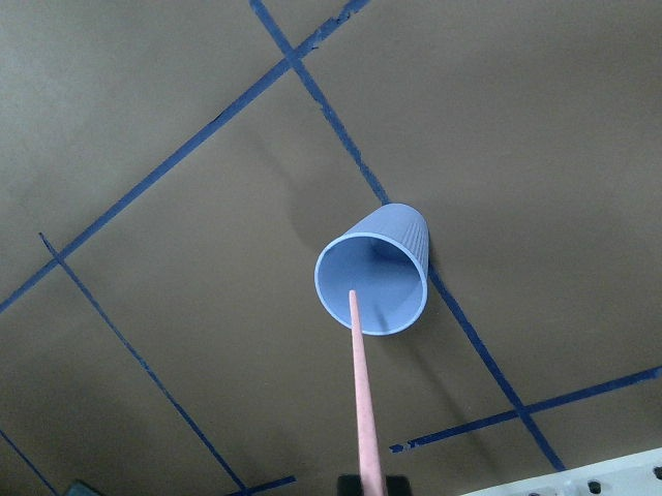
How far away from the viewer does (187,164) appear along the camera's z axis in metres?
0.478

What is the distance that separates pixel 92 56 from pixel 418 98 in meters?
0.320

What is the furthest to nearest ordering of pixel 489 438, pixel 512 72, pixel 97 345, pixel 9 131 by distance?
pixel 97 345 → pixel 9 131 → pixel 489 438 → pixel 512 72

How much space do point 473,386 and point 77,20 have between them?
52.3cm

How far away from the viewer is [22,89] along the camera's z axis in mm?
507

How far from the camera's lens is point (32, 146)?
53.3 centimetres

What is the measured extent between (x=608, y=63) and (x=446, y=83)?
112 millimetres

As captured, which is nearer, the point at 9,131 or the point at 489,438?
the point at 489,438

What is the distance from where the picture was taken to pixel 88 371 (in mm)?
659

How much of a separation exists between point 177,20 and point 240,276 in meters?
0.253

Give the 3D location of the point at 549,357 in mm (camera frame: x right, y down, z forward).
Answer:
(198, 101, 436)

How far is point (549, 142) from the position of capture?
368 millimetres

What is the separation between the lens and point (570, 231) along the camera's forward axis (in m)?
0.388

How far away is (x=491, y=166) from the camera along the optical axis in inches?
15.26

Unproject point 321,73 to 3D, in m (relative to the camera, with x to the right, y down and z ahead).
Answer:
(-0.009, -0.145, 0.402)

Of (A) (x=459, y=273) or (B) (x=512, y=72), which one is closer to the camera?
(B) (x=512, y=72)

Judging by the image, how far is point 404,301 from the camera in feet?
1.235

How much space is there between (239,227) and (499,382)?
0.979 feet

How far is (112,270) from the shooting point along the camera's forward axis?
0.569 m

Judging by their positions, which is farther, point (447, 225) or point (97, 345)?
point (97, 345)

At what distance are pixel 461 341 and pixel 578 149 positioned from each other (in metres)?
0.201

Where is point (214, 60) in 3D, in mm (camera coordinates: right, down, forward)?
(-105, -166, 427)

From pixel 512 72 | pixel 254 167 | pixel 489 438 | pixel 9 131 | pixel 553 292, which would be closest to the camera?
pixel 512 72
